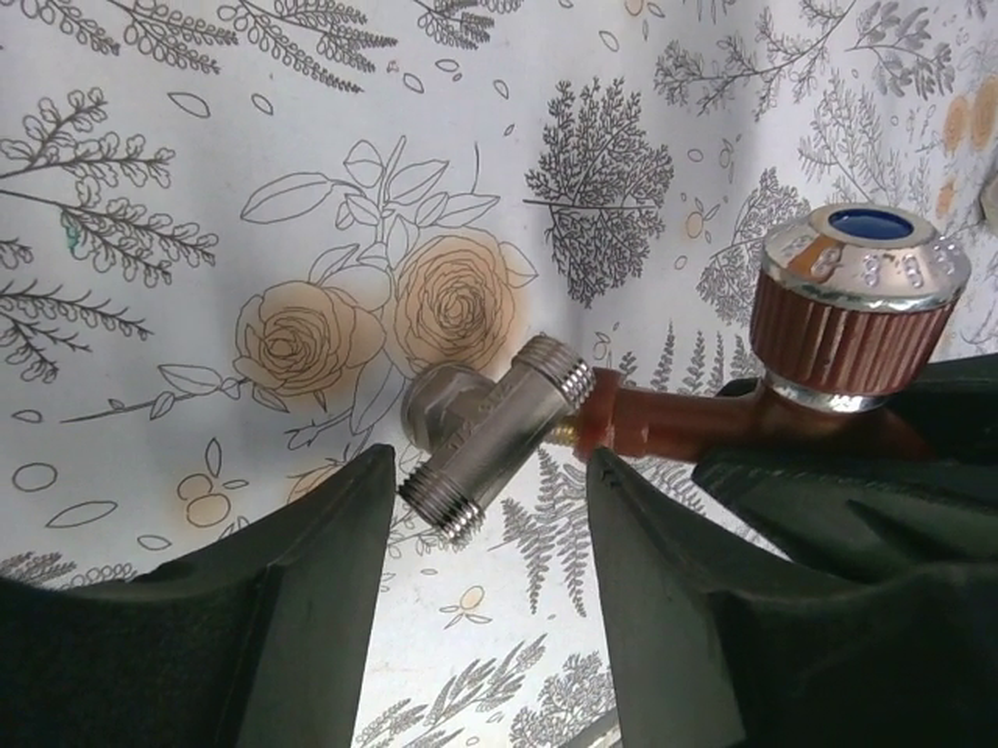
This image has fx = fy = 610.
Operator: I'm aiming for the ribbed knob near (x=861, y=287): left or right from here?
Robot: right
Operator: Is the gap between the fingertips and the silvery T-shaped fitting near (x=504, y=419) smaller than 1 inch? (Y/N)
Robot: Y.
